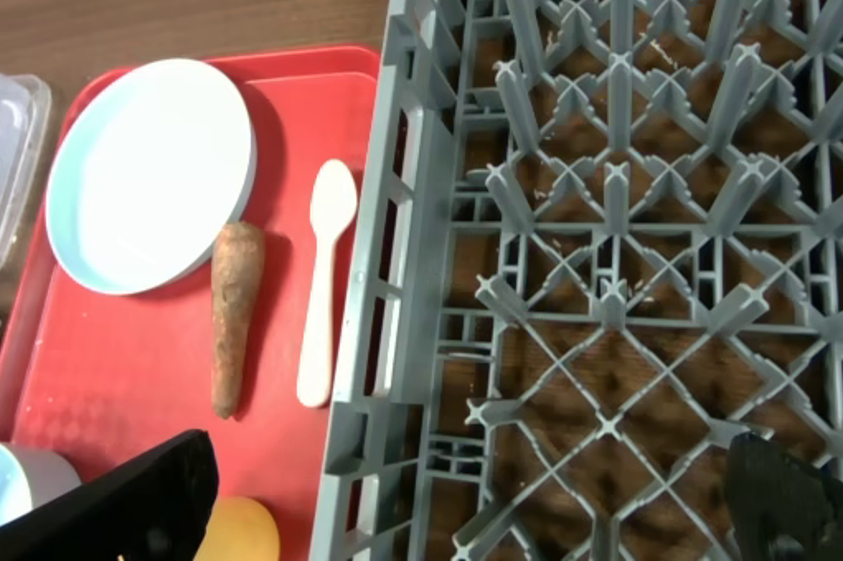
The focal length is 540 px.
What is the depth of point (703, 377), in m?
0.277
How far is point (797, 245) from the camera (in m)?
0.273
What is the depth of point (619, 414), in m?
0.278
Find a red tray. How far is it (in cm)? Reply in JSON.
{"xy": [99, 388], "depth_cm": 37.7}
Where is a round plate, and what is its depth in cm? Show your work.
Pixel: (154, 164)
Endpoints: (73, 276), (228, 79)
Apparent span = sqrt((228 - 73)^2 + (276 - 79)^2) = 251 px
Actual span ≈ 18.6 cm
Distance from the camera = focal length * actual span / apparent span = 540 * 18.6 / 251 = 40.0 cm
